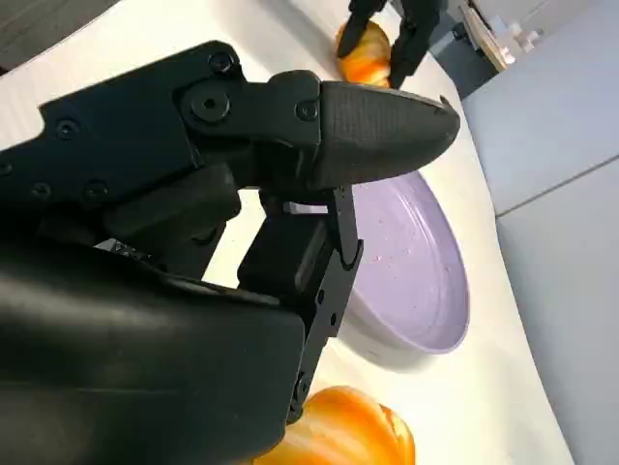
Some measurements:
Tell me how far into the scene the bread near (367, 53) sits, measured from the camera.
About 15.8 inches from the camera.
Using depth, how far is the bread near (367, 53) from the surface at (388, 65)?
~1.1 inches
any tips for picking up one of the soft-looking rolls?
grip gently, don't squash it
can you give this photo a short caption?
robot grippers, rolls and a purple plate
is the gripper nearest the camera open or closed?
it's open, with a gap between its black fingers.
How far off is the surface at (388, 65) from whoever took this picture?
Roughly 16.0 inches from the viewpoint.
